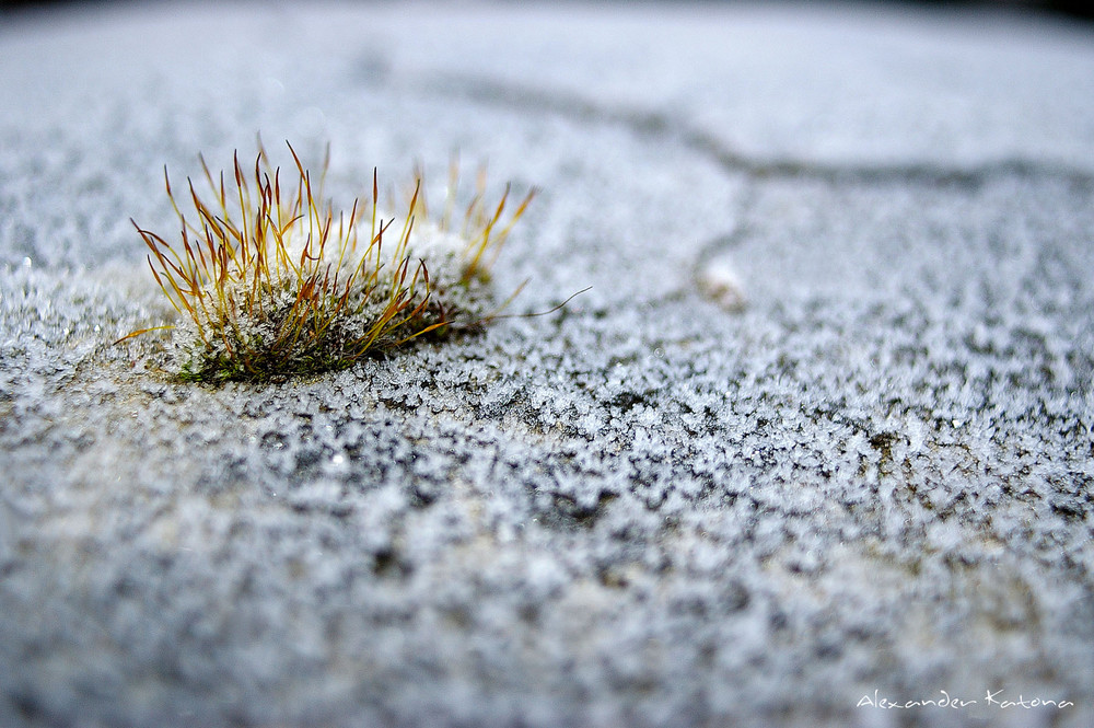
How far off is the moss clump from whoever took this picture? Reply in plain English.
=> Approximately 0.068 meters.
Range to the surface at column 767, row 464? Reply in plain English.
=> Depth: 0.064 meters.
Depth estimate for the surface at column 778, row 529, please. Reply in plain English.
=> The depth is 0.059 meters.
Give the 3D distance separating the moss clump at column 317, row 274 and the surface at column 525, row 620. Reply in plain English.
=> Around 0.037 meters, point to point.
